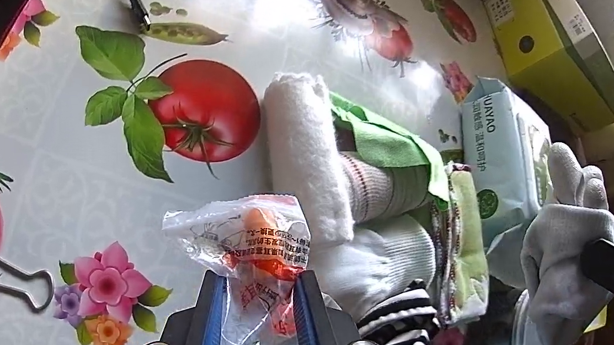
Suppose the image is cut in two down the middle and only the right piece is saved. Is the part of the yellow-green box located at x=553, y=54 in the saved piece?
yes
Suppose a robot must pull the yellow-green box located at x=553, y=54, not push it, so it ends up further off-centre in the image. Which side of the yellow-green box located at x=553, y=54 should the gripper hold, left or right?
right
